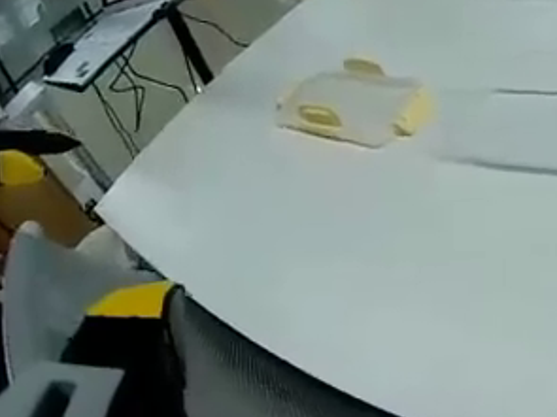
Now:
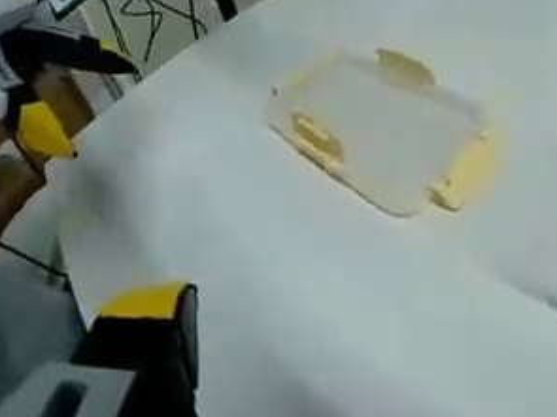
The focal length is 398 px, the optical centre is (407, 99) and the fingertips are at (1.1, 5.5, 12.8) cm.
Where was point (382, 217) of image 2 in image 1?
[364, 151]
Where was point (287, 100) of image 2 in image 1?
[290, 106]
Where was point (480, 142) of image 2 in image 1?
[417, 97]
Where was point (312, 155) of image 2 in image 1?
[316, 131]
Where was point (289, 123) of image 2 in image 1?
[297, 116]
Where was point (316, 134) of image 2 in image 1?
[320, 114]
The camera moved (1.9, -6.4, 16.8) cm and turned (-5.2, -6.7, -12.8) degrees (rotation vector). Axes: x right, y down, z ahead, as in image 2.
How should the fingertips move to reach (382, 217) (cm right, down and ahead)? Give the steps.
Same point in image 1: (364, 151)
Lens distortion: small
Without the rotation = (364, 151) rotated by (5.2, 6.7, 12.8) degrees = (404, 109)
Disparity in y = 109 - 217 = -108 px
Pixels from centre = 109 - 99 = 10 px
Depth = (focal length * move down - pixels from centre * move ahead) / disparity = (398 * (-6.4) - 10 * 16.8) / (-108) = (-2547.2 - 168) / (-108) = -2715.2 / (-108) = 25.1 cm
Right of the camera: about -1.6 cm
Down from the camera: about 7.8 cm
From the fingertips = (right, down, depth) - fingertips = (-1.6, 7.8, 25.1) - (1.1, 5.5, 12.8) = (-2.7, 2.3, 12.3) cm
Would closing now pinch that exact spot? no
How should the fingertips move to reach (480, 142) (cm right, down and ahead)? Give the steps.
Same point in image 1: (417, 97)
Lens distortion: small
Without the rotation = (417, 97) rotated by (5.2, 6.7, 12.8) degrees = (468, 68)
Disparity in y = 68 - 142 = -74 px
Pixels from centre = 68 - 99 = -31 px
Depth = (focal length * move down - pixels from centre * move ahead) / disparity = (398 * (-6.4) - (-31) * 16.8) / (-74) = (-2547.2 - (-520.8)) / (-74) = -2026.4 / (-74) = 27.4 cm
Right of the camera = (x - centre x) * depth / focal length = (480 - 407) * 27.4 / 398 = 5.0 cm
Down from the camera = (y - centre y) * depth / focal length = (142 - 99) * 27.4 / 398 = 3.0 cm
From the fingertips = (right, down, depth) - fingertips = (5.0, 3.0, 27.4) - (1.1, 5.5, 12.8) = (3.9, -2.5, 14.6) cm
Would closing now pinch that exact spot? no
